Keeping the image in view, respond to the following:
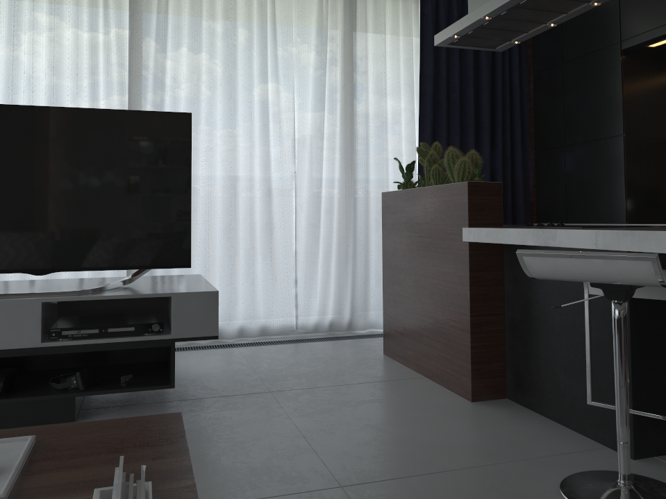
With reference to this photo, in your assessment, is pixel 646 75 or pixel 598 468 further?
pixel 646 75

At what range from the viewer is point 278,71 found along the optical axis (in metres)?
4.18

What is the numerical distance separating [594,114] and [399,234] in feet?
5.64

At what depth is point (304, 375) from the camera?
3.25 m

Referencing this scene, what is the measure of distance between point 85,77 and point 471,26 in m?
2.45

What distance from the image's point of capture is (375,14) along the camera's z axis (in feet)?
14.4

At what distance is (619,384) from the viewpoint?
5.88ft

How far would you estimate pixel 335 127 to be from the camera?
14.2 feet

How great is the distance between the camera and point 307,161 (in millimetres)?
4326

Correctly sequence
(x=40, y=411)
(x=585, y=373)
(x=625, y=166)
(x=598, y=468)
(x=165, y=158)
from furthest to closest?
(x=625, y=166), (x=165, y=158), (x=40, y=411), (x=585, y=373), (x=598, y=468)

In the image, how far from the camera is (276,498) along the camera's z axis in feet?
6.03

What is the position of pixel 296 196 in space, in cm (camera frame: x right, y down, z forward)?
(-25, -37, 427)

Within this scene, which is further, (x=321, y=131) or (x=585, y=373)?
(x=321, y=131)

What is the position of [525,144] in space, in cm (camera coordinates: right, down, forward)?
(152, -83, 476)

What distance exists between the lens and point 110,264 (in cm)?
268

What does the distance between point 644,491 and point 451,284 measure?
125 cm

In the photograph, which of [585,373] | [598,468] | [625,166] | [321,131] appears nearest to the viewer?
[598,468]

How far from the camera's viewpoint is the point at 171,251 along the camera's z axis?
275 centimetres

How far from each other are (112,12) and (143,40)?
28 cm

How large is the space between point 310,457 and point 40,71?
3.04 meters

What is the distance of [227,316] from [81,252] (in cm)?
161

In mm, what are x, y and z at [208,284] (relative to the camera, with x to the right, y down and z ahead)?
(-573, 161, 2869)

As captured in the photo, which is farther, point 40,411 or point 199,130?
point 199,130
